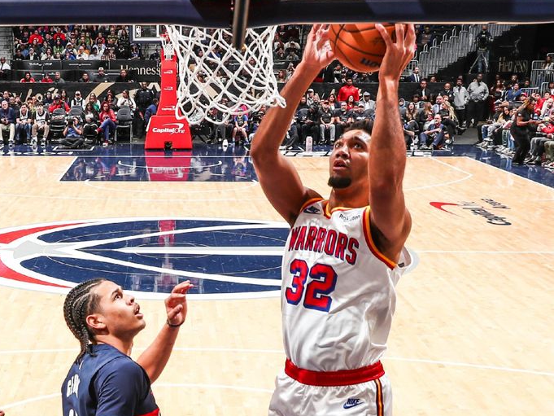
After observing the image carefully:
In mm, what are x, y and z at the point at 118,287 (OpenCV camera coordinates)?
(-579, 291, 2995)

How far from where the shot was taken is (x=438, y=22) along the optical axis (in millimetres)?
2832

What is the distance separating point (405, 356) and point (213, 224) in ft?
18.0

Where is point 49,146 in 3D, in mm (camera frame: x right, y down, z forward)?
(-5975, -1621, 21573)

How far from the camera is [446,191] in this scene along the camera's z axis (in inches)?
580

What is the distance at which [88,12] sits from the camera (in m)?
2.87

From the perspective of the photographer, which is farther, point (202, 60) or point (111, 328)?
point (202, 60)

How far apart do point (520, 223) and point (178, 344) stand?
687 centimetres

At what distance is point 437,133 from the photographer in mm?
21536

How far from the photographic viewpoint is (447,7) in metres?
2.84

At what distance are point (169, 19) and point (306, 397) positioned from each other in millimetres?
1537

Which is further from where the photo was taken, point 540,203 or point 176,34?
point 540,203

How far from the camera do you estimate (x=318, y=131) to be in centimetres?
2250

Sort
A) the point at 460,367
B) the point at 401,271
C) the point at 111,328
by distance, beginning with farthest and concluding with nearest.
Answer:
the point at 460,367, the point at 401,271, the point at 111,328

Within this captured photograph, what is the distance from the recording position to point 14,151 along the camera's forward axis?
20411mm

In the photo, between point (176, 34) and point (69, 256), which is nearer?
point (176, 34)

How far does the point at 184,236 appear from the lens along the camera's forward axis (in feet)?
35.2

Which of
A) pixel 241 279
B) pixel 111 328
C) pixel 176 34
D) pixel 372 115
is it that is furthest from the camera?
pixel 372 115

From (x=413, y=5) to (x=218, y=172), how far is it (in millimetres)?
14119

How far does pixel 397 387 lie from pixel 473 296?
2631 mm

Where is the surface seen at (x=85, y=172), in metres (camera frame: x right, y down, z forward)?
(-3.83, -0.70, 16.41)

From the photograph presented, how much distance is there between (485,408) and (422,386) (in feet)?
1.68

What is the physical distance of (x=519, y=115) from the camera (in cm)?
1826
